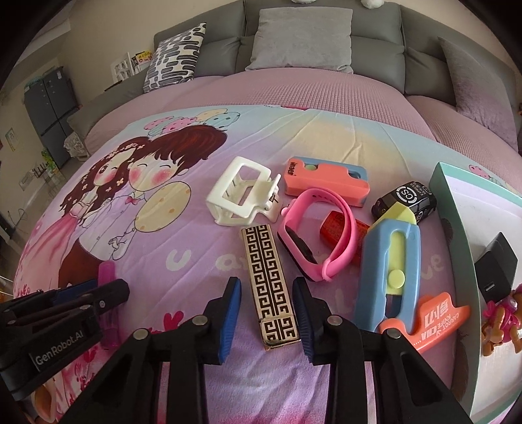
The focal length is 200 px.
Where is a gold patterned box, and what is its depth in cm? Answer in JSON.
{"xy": [278, 324], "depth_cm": 9.8}
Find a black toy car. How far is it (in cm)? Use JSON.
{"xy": [412, 195], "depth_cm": 12.0}
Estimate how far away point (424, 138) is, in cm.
21.5
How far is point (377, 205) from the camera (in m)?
0.14
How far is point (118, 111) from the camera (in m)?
0.69
